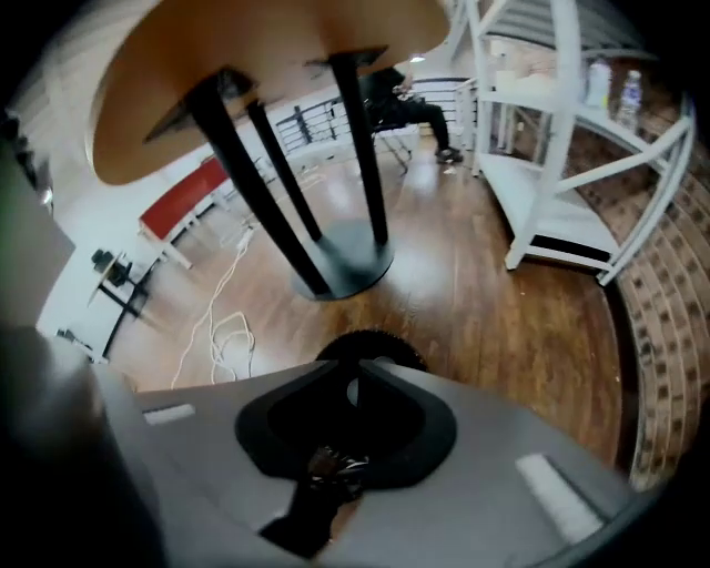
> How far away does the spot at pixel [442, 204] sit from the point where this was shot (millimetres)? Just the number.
813
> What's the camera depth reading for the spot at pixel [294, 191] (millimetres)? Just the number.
661
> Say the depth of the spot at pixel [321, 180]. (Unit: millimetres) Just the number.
1609
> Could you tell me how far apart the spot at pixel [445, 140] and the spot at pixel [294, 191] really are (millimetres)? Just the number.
1484
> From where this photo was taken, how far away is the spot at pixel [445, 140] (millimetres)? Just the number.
1139
